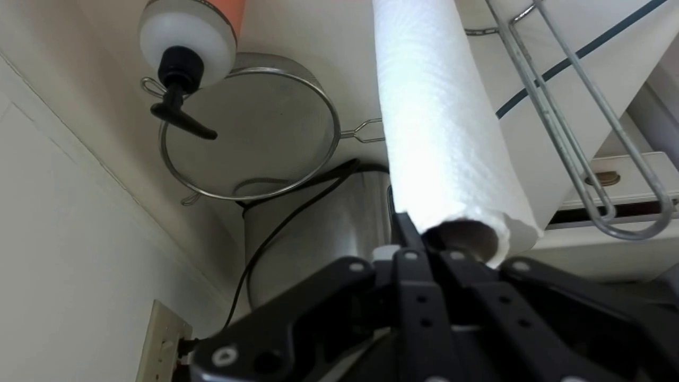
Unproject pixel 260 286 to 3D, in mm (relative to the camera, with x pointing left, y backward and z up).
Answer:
(113, -533, -128)

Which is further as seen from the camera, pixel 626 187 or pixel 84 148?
pixel 626 187

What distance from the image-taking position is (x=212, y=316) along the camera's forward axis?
2.170 feet

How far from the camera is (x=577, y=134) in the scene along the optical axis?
551mm

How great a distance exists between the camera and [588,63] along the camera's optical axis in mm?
451

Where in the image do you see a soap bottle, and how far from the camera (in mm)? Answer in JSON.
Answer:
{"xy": [193, 45], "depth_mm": 262}

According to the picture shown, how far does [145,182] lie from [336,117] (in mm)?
231

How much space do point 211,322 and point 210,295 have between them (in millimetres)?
44

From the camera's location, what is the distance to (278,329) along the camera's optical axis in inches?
3.66

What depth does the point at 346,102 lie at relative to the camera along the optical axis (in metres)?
0.468

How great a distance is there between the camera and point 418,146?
0.169 meters

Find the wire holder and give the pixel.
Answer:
(549, 114)

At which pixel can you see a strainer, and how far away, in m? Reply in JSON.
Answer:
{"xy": [254, 127], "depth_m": 0.489}

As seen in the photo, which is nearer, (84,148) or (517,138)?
(84,148)

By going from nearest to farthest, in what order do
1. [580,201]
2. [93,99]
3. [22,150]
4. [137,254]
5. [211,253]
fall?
[22,150]
[93,99]
[137,254]
[211,253]
[580,201]

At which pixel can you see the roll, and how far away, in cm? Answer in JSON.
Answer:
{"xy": [443, 122], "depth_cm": 17.1}

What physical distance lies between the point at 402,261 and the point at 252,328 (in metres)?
0.051

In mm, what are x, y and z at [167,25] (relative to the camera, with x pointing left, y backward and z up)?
(114, -254, 110)

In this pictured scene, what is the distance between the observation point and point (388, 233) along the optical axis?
1.667 feet

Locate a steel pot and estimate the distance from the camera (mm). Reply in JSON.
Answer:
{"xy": [324, 239], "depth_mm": 521}

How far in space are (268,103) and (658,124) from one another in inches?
42.27

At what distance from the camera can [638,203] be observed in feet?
2.929
